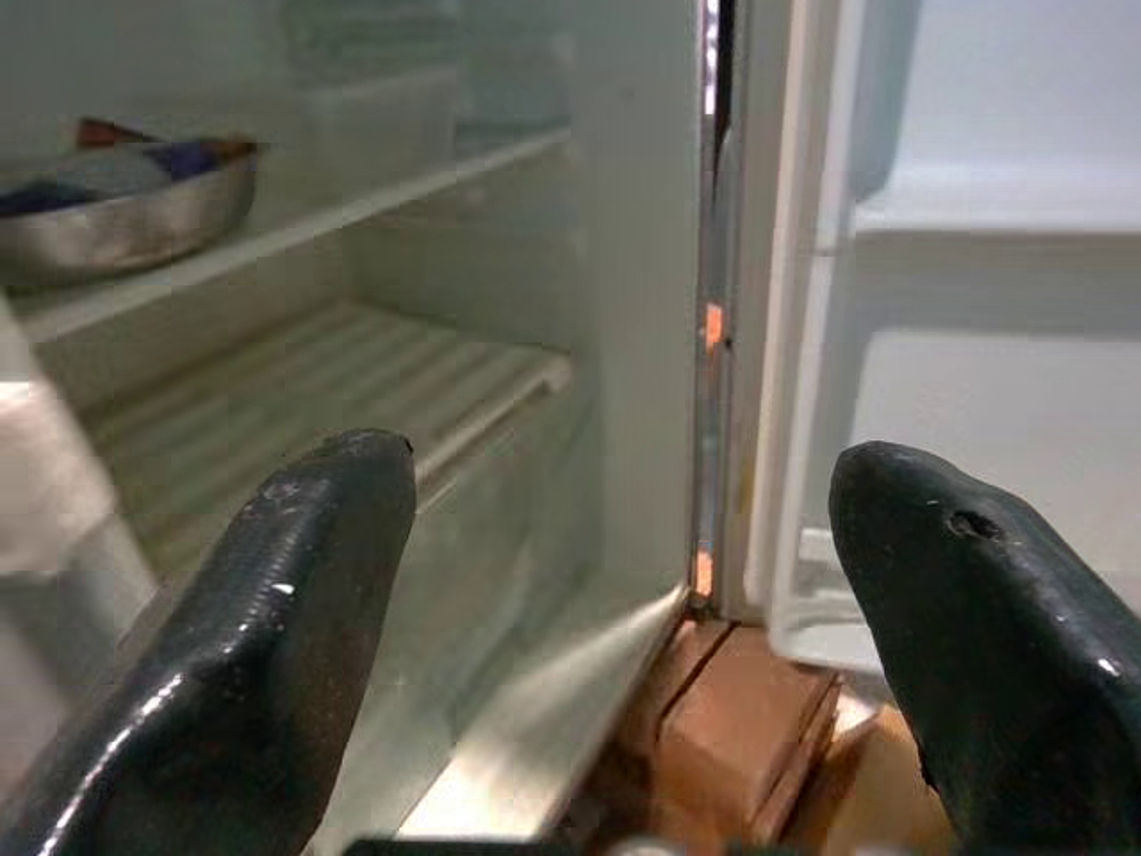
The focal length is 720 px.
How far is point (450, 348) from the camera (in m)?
0.563
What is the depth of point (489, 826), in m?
0.484
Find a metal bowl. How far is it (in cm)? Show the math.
Location: (90, 241)
Opposite edges: (125, 196), (143, 269)
Apparent span = sqrt((143 - 125)^2 + (269 - 196)^2) = 75 px
Physical span: about 2.8 cm
Depth = focal length * physical span / apparent span = 720 * 2.8 / 75 = 26.9 cm
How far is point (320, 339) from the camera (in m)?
0.570
